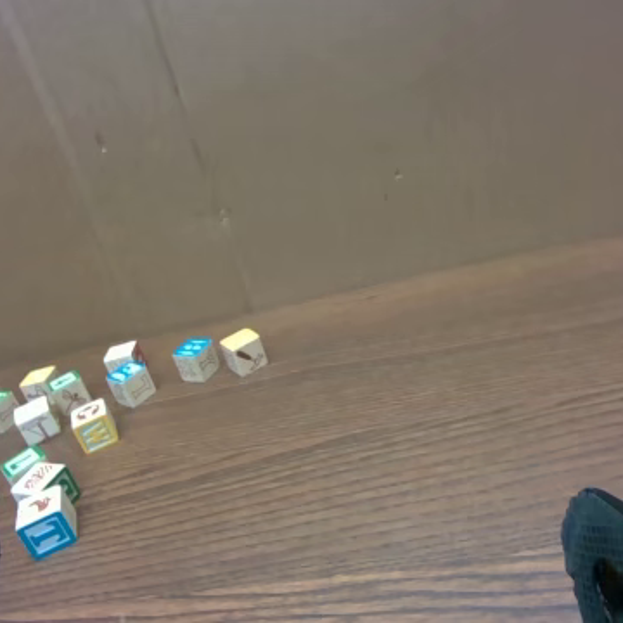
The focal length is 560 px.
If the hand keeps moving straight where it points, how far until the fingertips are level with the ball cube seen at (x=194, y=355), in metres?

0.389 m

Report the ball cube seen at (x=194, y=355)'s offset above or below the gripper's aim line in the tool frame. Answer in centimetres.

down: 18.7 cm

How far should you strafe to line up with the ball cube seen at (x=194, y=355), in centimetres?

left: 9.8 cm

